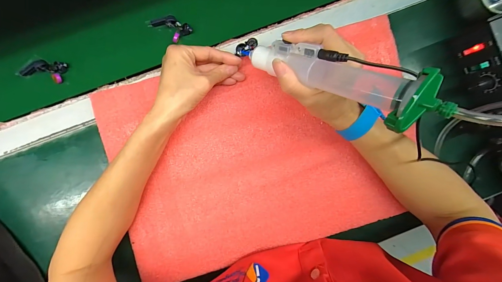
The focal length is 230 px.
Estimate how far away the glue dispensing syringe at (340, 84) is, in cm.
21.1
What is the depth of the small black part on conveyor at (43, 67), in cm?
30.3
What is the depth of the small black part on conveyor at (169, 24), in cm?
31.1
